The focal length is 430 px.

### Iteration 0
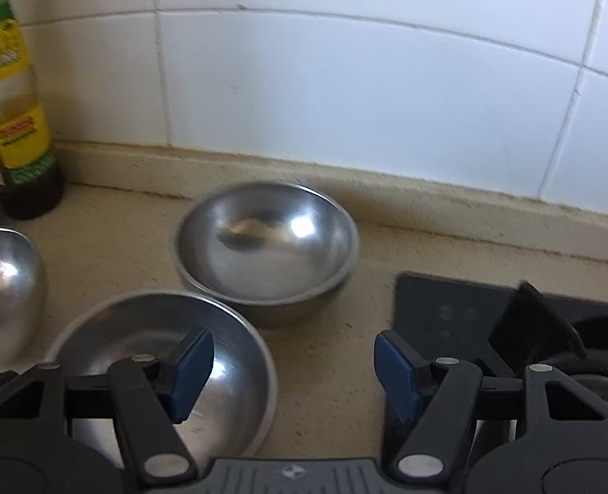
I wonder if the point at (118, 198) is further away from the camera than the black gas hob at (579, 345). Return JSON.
{"estimate": true}


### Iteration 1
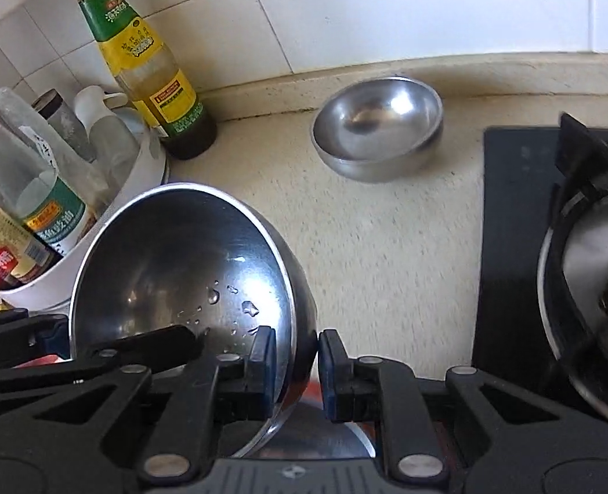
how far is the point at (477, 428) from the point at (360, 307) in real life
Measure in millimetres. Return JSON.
{"estimate_mm": 242}

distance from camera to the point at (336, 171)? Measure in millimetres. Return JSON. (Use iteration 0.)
{"estimate_mm": 341}

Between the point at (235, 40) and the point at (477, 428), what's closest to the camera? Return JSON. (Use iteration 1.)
{"estimate": "point at (477, 428)"}

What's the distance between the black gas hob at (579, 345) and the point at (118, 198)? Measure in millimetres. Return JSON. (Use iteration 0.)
{"estimate_mm": 375}

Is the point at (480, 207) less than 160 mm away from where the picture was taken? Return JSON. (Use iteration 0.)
{"estimate": false}

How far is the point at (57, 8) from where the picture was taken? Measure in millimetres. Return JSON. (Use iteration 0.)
{"estimate_mm": 281}

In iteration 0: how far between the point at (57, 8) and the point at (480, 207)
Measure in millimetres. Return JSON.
{"estimate_mm": 391}

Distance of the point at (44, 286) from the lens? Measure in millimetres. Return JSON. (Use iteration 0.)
{"estimate_mm": 236}

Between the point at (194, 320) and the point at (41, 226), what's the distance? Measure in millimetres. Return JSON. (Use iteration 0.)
{"estimate_mm": 224}

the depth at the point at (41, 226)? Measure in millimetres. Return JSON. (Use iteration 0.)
{"estimate_mm": 336}

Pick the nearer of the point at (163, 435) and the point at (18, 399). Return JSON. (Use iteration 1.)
{"estimate": "point at (163, 435)"}

